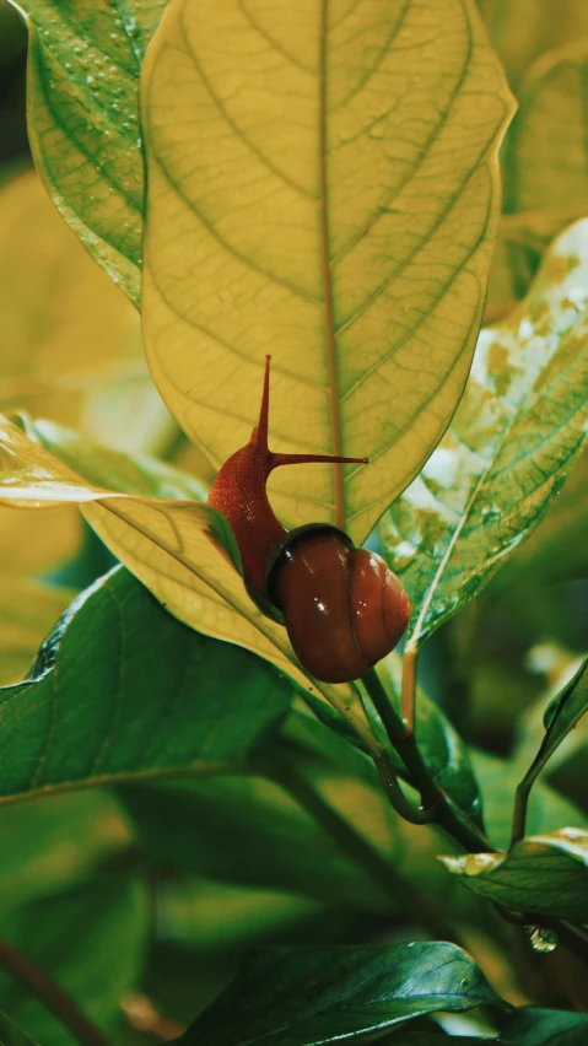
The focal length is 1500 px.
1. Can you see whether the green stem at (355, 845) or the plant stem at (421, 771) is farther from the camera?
green stem
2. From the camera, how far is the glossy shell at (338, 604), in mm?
226
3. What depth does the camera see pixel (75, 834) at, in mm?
380
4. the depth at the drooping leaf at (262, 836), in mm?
326
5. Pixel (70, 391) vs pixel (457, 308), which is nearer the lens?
pixel (457, 308)
